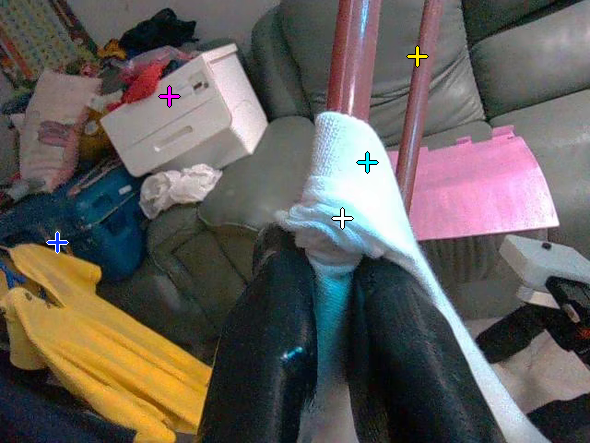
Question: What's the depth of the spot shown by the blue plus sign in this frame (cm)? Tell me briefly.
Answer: Approximately 101.7 centimeters.

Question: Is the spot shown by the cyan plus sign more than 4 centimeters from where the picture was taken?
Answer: yes

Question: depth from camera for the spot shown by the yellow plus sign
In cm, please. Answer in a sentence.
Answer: It's roughly 14.8 centimeters from the lens.

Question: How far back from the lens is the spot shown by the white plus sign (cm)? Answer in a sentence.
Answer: That's 7.1 centimeters.

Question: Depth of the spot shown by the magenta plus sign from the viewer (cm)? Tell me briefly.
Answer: 100.1 centimeters.

